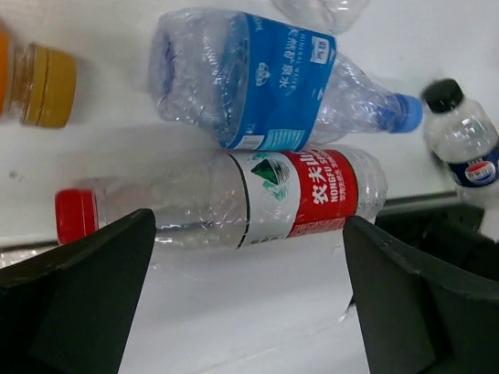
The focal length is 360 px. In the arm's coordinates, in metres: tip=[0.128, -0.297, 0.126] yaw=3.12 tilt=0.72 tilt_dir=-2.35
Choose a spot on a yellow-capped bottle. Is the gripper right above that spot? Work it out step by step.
Yellow-capped bottle: pixel (30, 80)
Where the gripper would land: (165, 150)
Gap right in the image ≈ -0.068 m
Gap up in the image ≈ 0.053 m
Image right, in the arm's axes = (cos(yaw), sin(yaw)) = (cos(3.12), sin(3.12)) = (-1.000, 0.022)
Image up, in the arm's axes = (-sin(yaw), cos(yaw)) = (-0.022, -1.000)
Move = gap right × image right + gap up × image up = -0.068 × (-1.000, 0.022) + 0.053 × (-0.022, -1.000) = (0.067, -0.054) m
Target = tip + move = (0.128, -0.297) + (0.067, -0.054) = (0.195, -0.351) m
Length of the move = √(0.067² + (-0.054)²) = 0.086 m
Lined up (within 0.02 m)? 0.086 ≥ 0.02, so no
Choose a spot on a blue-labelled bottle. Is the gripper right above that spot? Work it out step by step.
Blue-labelled bottle: pixel (266, 84)
Where the gripper would land: (165, 150)
Gap right in the image ≈ 0.052 m
Gap up in the image ≈ 0.044 m
Image right, in the arm's axes = (cos(yaw), sin(yaw)) = (cos(3.12), sin(3.12)) = (-1.000, 0.022)
Image up, in the arm's axes = (-sin(yaw), cos(yaw)) = (-0.022, -1.000)
Move = gap right × image right + gap up × image up = 0.052 × (-1.000, 0.022) + 0.044 × (-0.022, -1.000) = (-0.053, -0.043) m
Target = tip + move = (0.128, -0.297) + (-0.053, -0.043) = (0.075, -0.340) m
Length of the move = √((-0.053)² + (-0.043)²) = 0.068 m
Lined up (within 0.02 m)? 0.068 ≥ 0.02, so no
